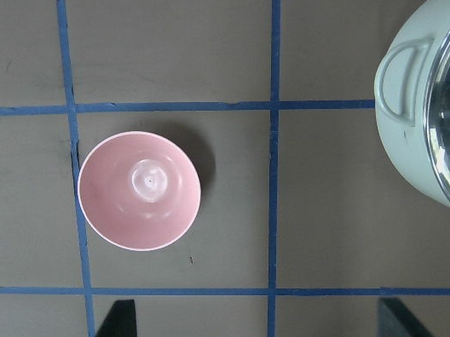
In which direction and by how much should the end effector translate sideways to align with the pot seen at (405, 131) (metres)? Reply in plain English. -> The sideways correction needed to align the end effector with the pot seen at (405, 131) is 0.163m to the right.
Forward distance along the tool axis, fingertips to the pot seen at (405, 131) (metres)? Reply in plain English. -> In the pointing direction, the distance still to close between the jaws and the pot seen at (405, 131) is 0.226m.
